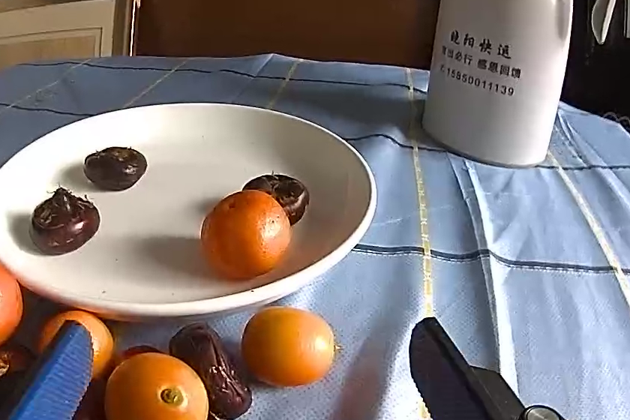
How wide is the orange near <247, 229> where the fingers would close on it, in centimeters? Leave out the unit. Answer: 4.8
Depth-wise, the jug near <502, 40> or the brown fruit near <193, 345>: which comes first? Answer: brown fruit
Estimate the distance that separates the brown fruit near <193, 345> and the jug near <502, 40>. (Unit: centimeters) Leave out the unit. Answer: 34.8
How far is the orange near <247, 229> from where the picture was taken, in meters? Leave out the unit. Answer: 0.229
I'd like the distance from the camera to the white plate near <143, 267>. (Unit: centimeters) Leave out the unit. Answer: 25.4
